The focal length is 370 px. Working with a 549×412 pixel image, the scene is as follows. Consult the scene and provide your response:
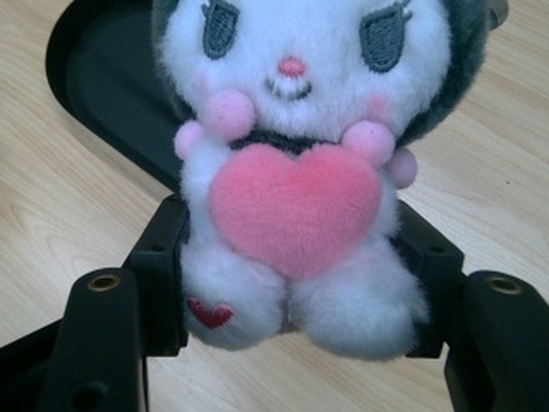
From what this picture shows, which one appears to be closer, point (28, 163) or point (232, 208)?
point (232, 208)

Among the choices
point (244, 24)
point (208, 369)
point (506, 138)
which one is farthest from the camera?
point (506, 138)

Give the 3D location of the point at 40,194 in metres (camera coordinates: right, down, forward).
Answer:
(-0.201, -0.010, 0.306)

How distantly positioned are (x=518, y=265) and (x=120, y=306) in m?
0.30

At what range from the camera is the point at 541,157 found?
30.1 centimetres

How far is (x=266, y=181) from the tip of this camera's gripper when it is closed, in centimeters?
5.4

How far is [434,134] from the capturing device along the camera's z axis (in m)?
0.31

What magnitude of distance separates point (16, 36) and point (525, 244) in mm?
479

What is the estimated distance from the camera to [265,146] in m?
0.06

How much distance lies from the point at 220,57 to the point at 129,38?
1.073ft

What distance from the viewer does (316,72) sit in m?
0.06

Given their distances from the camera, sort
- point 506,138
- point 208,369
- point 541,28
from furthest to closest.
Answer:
point 541,28 > point 506,138 > point 208,369

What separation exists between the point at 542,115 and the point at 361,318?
1.078ft

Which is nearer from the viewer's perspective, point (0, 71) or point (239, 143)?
point (239, 143)

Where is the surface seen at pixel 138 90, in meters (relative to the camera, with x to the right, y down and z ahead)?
(-0.121, -0.103, 0.323)

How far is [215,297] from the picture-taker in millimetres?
68

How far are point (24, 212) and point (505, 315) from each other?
34.7cm

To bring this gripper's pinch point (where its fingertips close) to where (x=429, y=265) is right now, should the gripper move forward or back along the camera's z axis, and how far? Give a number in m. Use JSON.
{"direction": "back", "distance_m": 0.039}

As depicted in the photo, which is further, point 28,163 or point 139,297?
point 28,163

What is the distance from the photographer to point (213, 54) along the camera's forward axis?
62 millimetres

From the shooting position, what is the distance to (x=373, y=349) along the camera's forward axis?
6.4 cm

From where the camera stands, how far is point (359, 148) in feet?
0.21

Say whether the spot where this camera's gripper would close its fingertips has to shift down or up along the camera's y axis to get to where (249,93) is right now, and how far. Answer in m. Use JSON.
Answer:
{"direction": "up", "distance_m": 0.025}

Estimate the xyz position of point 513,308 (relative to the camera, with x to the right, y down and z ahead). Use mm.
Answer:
(40, 17, 64)

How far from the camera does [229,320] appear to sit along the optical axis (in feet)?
0.23

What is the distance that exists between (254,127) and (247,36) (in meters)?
0.01

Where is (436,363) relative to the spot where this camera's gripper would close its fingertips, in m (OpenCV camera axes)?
(0.112, 0.104, 0.155)
